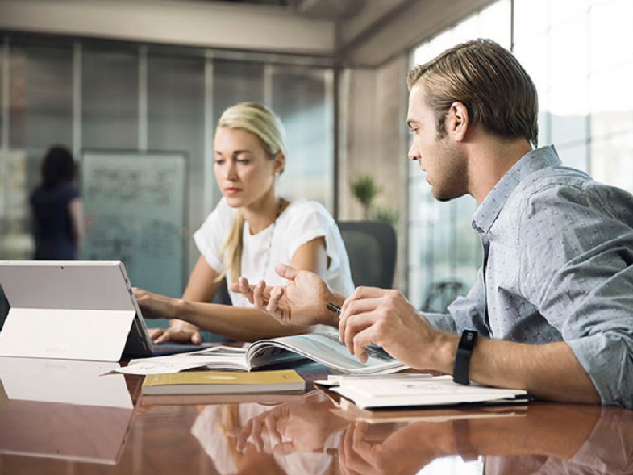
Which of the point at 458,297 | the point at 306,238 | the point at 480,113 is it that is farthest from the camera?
the point at 306,238

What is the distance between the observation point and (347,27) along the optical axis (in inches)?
323

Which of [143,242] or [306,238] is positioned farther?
[143,242]

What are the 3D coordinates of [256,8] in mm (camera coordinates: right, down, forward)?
(-630, -2418, 8077)

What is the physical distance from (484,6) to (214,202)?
11.0ft

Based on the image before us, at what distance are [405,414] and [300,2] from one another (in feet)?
25.1

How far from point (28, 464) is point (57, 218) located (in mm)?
5991

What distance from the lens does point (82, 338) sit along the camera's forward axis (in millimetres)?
1478

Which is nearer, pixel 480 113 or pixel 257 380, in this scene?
pixel 257 380

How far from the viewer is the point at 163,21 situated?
7.86m

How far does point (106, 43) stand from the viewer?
7.70 metres

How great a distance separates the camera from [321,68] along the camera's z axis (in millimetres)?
8328

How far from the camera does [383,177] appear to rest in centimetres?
812

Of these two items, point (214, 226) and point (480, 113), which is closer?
point (480, 113)

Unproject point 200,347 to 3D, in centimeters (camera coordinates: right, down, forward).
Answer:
(-24, 23, 160)

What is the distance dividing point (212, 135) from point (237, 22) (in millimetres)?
1219

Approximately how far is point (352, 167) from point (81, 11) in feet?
10.5

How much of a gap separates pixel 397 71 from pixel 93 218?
340cm

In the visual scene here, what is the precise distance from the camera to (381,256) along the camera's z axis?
2522mm

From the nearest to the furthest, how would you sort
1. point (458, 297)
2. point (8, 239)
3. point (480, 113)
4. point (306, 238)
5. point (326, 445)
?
point (326, 445), point (480, 113), point (458, 297), point (306, 238), point (8, 239)

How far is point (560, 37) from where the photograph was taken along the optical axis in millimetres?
5331

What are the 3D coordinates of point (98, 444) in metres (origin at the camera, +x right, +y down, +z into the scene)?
(-0.21, 0.20, 0.75)

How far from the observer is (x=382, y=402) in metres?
0.94
